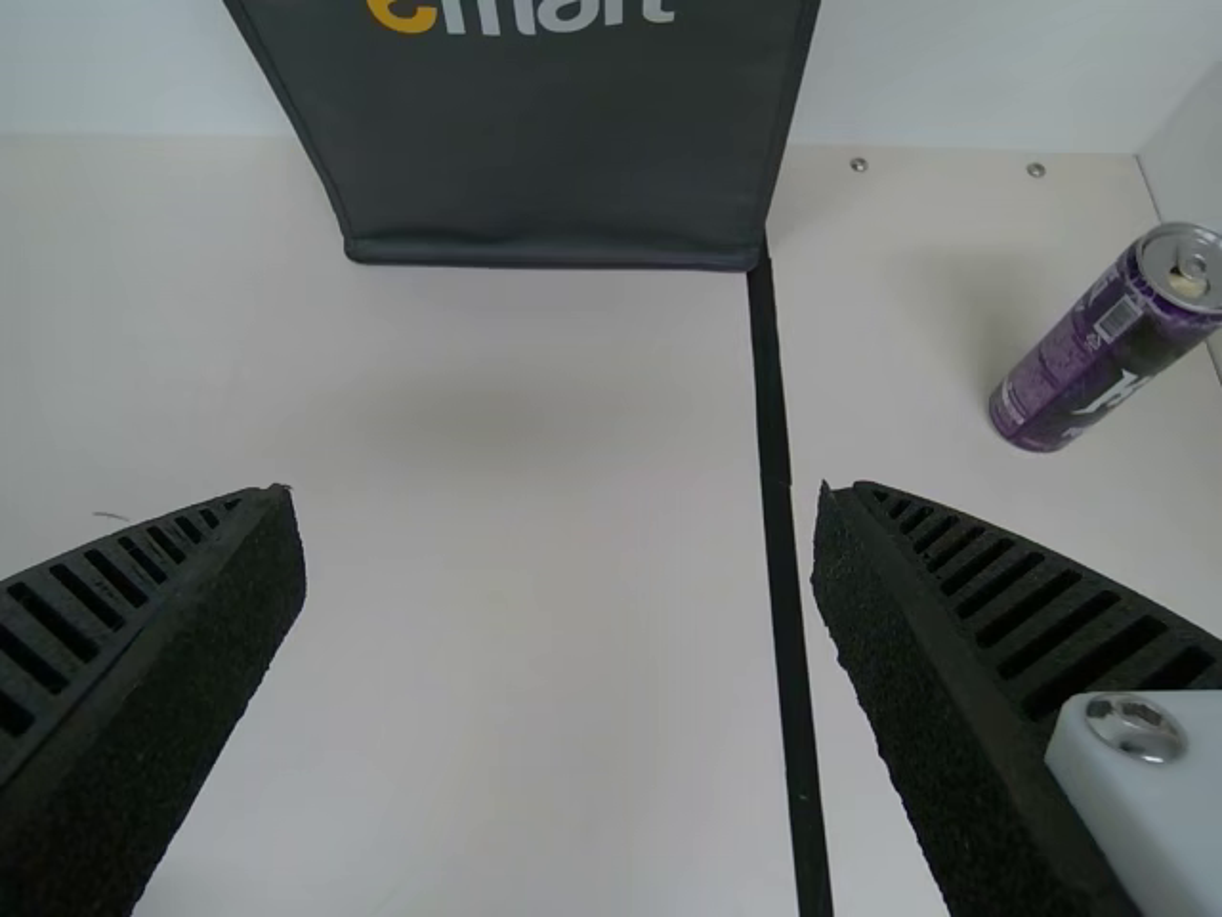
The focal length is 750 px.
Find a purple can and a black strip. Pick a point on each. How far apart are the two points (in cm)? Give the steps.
Purple can: pixel (1156, 304), depth ≈ 35.3 cm
Black strip: pixel (766, 344), depth ≈ 51.6 cm
Difference in the image plane ≈ 15.3 cm
Depth difference = 51.6 - 35.3 = 16.3 cm
Total distance = sqrt(difference in the image plane^2 + depth difference^2) = sqrt(15.3^2 + 16.3^2) = 22.4 cm
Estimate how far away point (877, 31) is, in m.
0.514
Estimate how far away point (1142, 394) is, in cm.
50.5
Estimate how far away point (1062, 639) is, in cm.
7.9
